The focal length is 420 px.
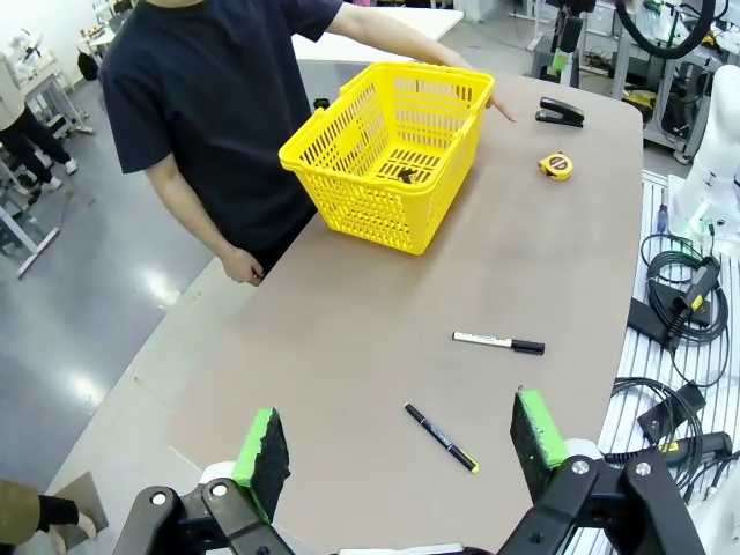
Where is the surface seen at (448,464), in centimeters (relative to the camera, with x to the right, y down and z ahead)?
(10.3, 23.7, 50.3)

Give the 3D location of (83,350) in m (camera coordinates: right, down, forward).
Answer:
(-1.538, 0.373, 1.875)

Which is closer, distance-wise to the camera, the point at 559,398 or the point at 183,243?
the point at 559,398

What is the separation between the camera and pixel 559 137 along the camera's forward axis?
33.38 inches

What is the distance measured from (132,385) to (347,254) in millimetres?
1506

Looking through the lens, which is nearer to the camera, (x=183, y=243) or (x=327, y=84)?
(x=327, y=84)

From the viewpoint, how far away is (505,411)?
53.2cm

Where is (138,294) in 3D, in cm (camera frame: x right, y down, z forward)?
(-125.5, 6.8, 204.5)

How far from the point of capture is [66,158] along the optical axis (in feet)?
9.643

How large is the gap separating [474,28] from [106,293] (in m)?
3.622

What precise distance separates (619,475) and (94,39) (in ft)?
18.873

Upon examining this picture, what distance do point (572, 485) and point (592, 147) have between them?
930 millimetres

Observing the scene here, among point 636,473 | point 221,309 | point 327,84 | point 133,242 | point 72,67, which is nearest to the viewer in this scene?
point 636,473

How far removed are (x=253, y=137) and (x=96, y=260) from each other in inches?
84.21

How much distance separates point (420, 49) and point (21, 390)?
2612 mm

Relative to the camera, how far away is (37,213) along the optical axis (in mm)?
2798

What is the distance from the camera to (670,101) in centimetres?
192.5

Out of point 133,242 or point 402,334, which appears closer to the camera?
point 402,334

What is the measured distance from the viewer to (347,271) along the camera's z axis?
70.9cm

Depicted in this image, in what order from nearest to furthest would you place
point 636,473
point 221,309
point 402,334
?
point 636,473, point 402,334, point 221,309

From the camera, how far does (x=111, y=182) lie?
2766 mm

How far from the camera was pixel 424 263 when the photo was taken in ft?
2.284

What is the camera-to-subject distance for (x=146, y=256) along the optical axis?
2203mm
